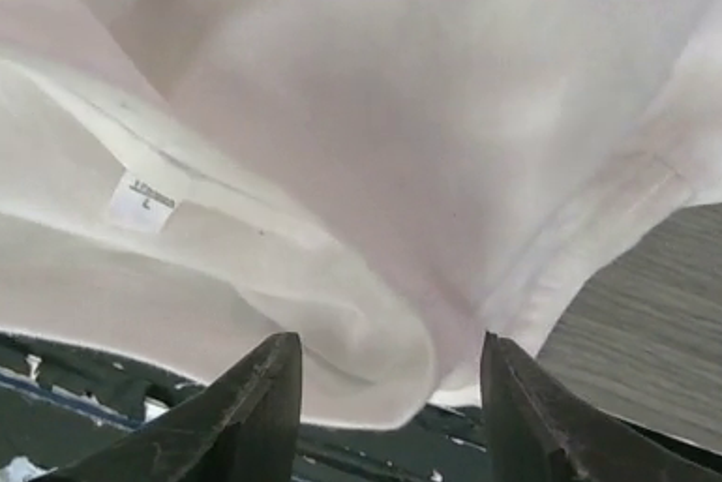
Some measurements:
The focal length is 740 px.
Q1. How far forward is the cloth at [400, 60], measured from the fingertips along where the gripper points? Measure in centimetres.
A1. 6.8 centimetres

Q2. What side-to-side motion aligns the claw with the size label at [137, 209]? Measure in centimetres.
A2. Left: 5.8 centimetres

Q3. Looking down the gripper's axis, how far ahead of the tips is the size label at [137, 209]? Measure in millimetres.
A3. 36 millimetres

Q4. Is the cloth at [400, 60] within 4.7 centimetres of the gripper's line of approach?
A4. Yep

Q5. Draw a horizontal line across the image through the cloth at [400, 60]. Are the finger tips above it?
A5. Nope

